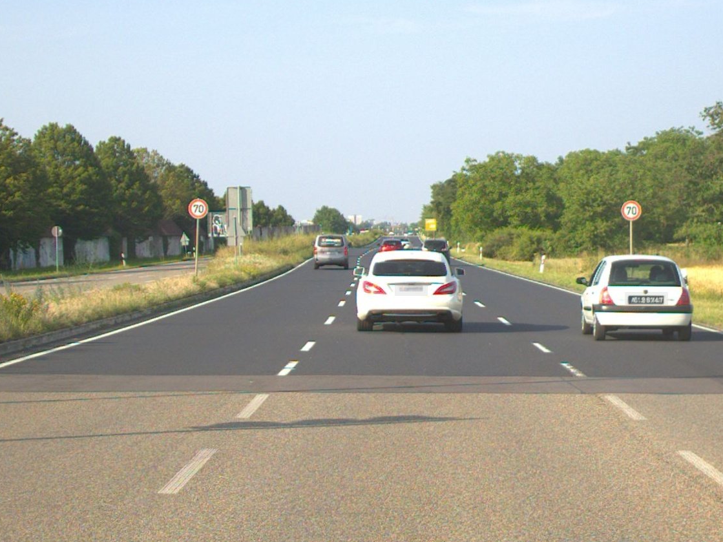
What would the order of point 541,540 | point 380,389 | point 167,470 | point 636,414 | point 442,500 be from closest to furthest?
point 541,540 < point 442,500 < point 167,470 < point 636,414 < point 380,389

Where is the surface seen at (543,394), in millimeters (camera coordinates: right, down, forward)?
(1906, 1286, 23151)

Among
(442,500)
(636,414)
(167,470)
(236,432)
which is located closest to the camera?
(442,500)

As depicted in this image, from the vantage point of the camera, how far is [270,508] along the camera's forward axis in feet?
43.3

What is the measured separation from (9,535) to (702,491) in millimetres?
4721

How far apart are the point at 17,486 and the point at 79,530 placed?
7.52 ft

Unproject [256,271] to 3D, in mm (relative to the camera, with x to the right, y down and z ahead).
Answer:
(-3638, 30, 76923)

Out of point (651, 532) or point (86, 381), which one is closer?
point (651, 532)

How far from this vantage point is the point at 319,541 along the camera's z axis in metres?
11.8

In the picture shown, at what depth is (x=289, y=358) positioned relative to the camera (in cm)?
2939

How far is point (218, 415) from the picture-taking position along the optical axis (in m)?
19.8

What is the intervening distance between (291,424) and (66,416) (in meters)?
2.07

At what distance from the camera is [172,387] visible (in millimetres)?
23530

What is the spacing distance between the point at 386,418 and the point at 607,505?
6.68 meters

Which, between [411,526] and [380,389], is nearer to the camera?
[411,526]

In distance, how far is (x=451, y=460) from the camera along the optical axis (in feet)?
53.3

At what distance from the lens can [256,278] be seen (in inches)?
2947

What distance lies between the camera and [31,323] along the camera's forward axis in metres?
33.2

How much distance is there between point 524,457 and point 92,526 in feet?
17.1

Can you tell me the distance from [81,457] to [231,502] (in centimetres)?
307

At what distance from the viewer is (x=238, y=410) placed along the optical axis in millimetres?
20617

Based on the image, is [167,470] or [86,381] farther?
[86,381]

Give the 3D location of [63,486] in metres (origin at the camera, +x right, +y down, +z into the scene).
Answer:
(-1.91, 1.37, 14.22)
